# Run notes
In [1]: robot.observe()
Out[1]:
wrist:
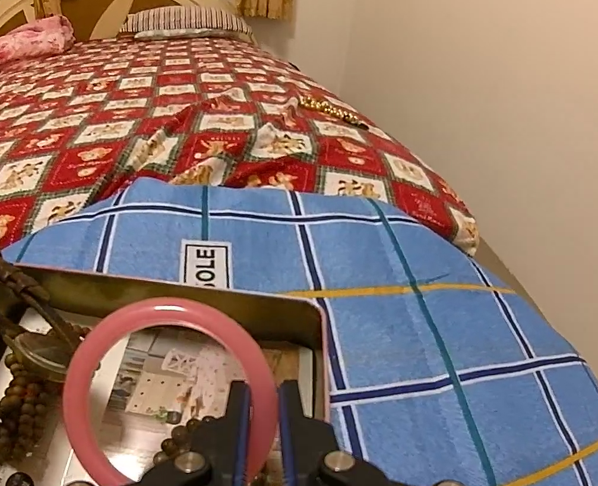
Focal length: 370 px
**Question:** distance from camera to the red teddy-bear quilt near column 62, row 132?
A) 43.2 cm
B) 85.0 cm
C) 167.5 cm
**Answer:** A)

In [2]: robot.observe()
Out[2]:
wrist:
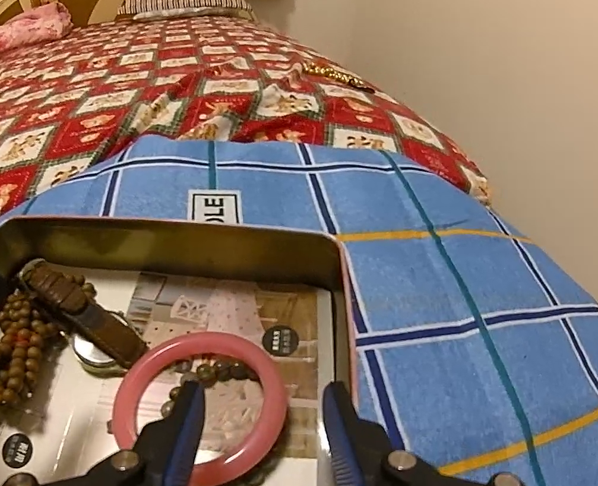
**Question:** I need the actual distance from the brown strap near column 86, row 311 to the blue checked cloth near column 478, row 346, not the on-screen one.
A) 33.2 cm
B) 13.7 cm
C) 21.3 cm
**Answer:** C)

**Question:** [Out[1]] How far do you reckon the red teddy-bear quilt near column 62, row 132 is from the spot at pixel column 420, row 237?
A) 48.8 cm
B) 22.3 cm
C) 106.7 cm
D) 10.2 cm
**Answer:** A)

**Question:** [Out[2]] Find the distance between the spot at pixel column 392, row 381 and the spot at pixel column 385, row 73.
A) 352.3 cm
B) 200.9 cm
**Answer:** B)

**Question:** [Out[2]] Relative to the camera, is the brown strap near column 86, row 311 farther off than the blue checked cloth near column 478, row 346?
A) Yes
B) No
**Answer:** B)

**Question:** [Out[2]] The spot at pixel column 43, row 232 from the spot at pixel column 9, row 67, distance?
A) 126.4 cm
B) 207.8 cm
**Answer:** A)

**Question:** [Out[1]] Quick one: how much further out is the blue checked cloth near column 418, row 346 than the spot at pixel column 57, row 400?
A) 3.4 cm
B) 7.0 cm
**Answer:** B)

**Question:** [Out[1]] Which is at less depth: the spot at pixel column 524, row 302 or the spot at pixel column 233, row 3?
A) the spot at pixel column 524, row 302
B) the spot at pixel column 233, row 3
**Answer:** A)

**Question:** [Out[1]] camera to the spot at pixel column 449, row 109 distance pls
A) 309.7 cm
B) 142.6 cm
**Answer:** B)

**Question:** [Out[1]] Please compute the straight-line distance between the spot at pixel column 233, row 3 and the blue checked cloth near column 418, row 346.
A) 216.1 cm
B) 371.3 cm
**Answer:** A)

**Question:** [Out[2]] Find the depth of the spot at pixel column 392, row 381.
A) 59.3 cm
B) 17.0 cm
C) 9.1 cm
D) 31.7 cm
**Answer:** B)

